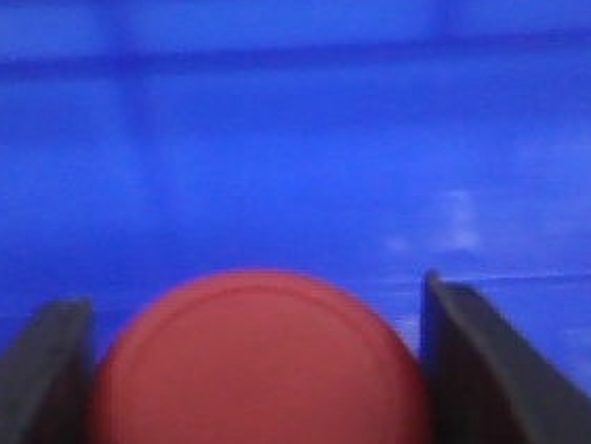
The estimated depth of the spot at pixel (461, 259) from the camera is 313 mm.
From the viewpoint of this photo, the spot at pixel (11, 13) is 211 mm away.
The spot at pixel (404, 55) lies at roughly 229 mm from the camera.
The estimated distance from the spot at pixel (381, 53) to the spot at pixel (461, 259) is 103 mm.
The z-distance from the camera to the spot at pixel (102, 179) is 266 mm.
